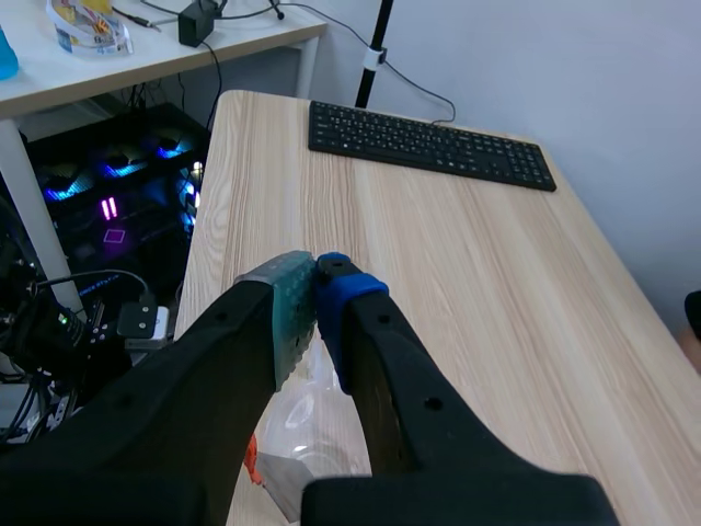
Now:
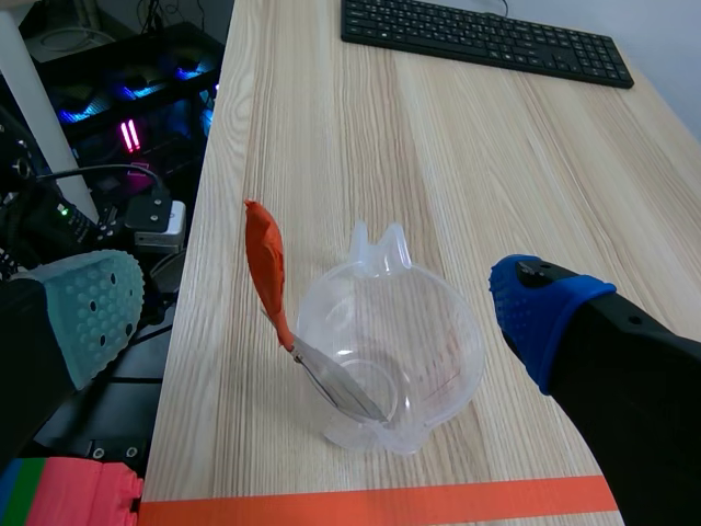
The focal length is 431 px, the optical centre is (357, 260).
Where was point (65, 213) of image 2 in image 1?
[64, 321]
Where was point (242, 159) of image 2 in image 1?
[219, 267]
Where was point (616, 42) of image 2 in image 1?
[541, 149]
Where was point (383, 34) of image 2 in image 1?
[345, 145]
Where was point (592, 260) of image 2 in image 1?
[513, 354]
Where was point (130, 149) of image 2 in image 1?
[108, 219]
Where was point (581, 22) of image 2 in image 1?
[515, 128]
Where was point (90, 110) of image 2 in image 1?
[74, 188]
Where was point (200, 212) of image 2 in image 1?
[183, 318]
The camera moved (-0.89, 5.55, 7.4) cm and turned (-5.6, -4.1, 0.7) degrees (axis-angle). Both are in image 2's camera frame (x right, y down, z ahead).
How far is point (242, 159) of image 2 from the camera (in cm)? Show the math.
Match in image 1: (219, 267)
Lens distortion: small
Without the rotation = (219, 267) rotated by (5.6, 4.1, -0.7) degrees = (252, 227)
Disparity in y = 227 - 159 = 68 px
Pixels from centre = 227 - 260 = -33 px
Depth = (focal length * move down - pixels from centre * move ahead) / disparity = (431 * 5.55 - (-33) * 7.4) / 68 = (2392.05 - (-244.2)) / 68 = 2636.25 / 68 = 38.8 cm
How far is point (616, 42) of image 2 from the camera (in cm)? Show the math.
Match in image 1: (541, 149)
Lens distortion: small
Without the rotation = (541, 149) rotated by (5.6, 4.1, -0.7) degrees = (584, 95)
Disparity in y = 95 - 42 = 53 px
Pixels from centre = 95 - 260 = -165 px
Depth = (focal length * move down - pixels from centre * move ahead) / disparity = (431 * 5.55 - (-165) * 7.4) / 53 = (2392.05 - (-1221)) / 53 = 3613.05 / 53 = 68.2 cm
